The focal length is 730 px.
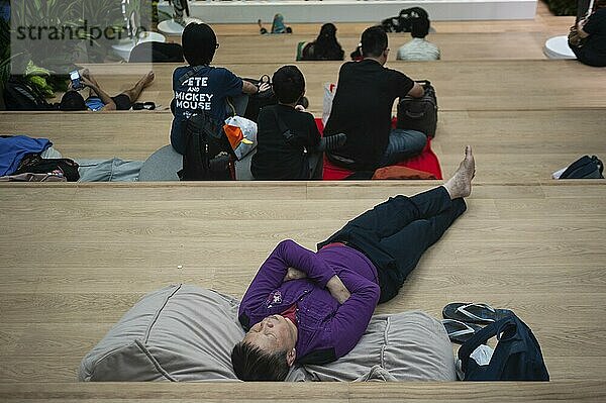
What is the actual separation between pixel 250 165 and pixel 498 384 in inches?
72.5

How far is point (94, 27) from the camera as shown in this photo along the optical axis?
224 inches

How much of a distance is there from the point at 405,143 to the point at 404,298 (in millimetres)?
1285

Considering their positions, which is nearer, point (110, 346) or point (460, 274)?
point (110, 346)

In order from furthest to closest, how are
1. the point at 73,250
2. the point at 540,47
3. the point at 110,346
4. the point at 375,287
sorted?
the point at 540,47 → the point at 73,250 → the point at 375,287 → the point at 110,346

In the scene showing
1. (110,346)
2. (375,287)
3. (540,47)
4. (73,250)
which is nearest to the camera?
(110,346)

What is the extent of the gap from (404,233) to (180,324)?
956mm

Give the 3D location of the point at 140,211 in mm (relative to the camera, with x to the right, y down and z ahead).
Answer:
(-657, 41, 2965)

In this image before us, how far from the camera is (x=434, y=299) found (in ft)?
8.25

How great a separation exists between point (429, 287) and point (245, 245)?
70cm

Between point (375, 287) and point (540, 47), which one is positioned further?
point (540, 47)

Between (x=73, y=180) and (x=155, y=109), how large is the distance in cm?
110

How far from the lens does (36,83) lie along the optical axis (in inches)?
185

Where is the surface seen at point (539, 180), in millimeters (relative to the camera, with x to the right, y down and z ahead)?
(1004, -90, 3102)

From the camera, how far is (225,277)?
2619 millimetres

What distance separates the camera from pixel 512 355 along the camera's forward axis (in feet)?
6.34

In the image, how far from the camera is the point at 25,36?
5.06 meters

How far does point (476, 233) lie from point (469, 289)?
34 centimetres

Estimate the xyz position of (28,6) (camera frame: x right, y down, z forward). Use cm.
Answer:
(-192, -137, 514)

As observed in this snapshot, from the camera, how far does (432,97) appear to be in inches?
150

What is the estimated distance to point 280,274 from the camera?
7.58 feet

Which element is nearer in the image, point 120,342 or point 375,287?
point 120,342

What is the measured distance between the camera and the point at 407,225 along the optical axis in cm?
273
